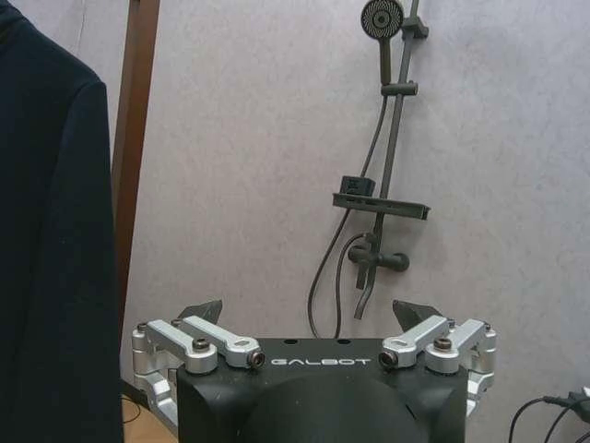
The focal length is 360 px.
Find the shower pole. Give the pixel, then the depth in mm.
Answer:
(392,157), 1103 mm

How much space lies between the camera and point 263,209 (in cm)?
140.7

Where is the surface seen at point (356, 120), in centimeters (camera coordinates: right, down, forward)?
(22.0, -35.3, 122.5)

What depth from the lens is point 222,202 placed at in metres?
1.513

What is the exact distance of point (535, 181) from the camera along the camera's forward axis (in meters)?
0.966

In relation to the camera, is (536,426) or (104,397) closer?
(104,397)

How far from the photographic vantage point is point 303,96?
4.362 ft

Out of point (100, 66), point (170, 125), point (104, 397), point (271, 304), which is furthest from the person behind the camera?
point (100, 66)

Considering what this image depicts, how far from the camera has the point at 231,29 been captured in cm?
151.4

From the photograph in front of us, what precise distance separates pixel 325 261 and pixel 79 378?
938mm

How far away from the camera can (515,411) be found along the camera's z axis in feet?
3.130

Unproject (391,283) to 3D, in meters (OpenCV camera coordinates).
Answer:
(0.318, 0.189, 1.152)

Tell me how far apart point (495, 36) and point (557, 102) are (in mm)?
257

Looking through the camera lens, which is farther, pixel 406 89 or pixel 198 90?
pixel 198 90

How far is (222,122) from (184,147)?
0.772 ft

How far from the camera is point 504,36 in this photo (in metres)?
1.008

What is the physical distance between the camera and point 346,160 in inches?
48.80

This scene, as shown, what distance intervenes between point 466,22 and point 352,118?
16.71 inches
